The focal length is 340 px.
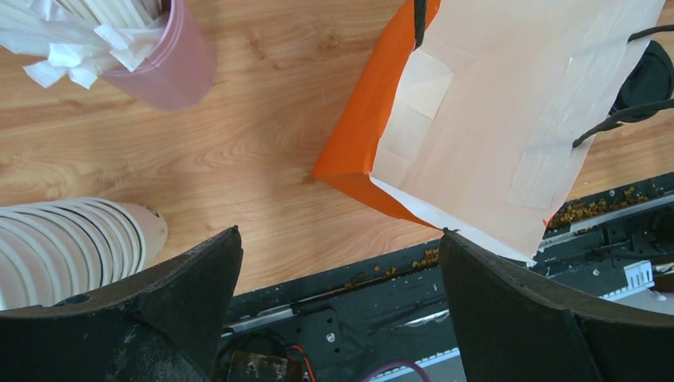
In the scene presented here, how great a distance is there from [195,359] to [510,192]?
0.689 ft

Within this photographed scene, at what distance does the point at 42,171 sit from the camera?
373 mm

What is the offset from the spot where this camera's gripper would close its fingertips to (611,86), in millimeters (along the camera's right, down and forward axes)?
(158, -80, 48)

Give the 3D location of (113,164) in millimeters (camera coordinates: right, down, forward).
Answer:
(-260, -34, 385)

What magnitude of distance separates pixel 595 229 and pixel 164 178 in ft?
1.945

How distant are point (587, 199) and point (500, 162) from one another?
353 millimetres

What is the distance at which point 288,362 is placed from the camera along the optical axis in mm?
317

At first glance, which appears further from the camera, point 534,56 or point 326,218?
point 326,218

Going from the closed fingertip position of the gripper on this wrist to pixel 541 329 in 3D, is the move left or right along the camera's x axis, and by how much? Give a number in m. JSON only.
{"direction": "right", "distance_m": 0.044}

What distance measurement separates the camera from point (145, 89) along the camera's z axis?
0.304 metres

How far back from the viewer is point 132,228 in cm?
28.4

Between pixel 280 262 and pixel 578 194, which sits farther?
pixel 578 194

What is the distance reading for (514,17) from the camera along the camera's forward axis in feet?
1.024

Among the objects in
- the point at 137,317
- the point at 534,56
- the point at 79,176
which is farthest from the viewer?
the point at 79,176

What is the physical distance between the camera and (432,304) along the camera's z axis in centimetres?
45.9

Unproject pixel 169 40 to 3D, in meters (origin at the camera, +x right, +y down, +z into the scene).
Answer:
(-0.131, -0.116, 0.258)

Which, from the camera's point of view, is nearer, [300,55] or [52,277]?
[52,277]

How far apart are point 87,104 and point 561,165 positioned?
18.01 inches

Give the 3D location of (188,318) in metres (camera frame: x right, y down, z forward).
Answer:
(-0.043, 0.035, 0.096)

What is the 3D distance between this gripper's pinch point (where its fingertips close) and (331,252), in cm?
29.0

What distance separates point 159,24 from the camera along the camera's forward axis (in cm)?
29.0

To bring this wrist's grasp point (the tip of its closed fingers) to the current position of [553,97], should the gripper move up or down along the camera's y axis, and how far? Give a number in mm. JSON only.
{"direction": "up", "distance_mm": 85}

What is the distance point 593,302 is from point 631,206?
581 mm

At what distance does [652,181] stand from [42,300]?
72.5 centimetres

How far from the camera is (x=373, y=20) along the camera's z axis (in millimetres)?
432

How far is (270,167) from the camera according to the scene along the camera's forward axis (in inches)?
16.39

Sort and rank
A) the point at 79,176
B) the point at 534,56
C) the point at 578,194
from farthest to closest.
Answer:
the point at 578,194, the point at 79,176, the point at 534,56
